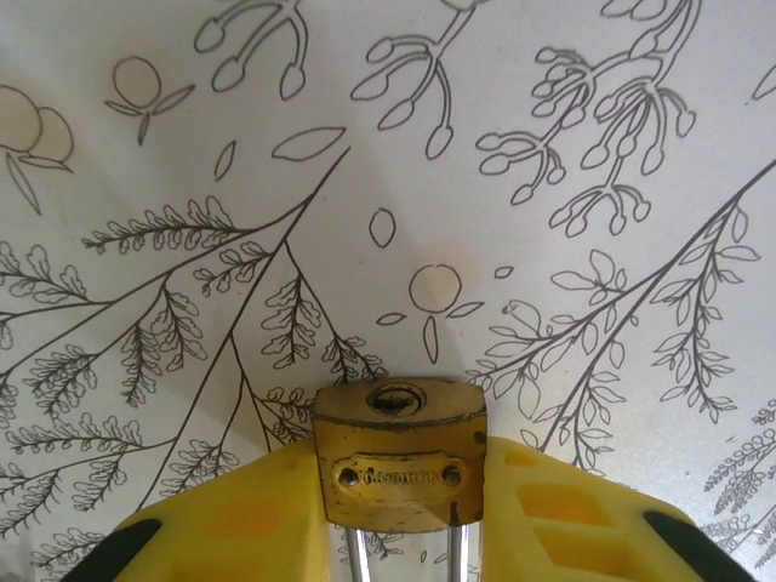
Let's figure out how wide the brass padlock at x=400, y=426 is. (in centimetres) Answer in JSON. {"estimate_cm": 2.9}
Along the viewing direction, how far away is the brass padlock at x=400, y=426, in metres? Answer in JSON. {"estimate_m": 0.080}
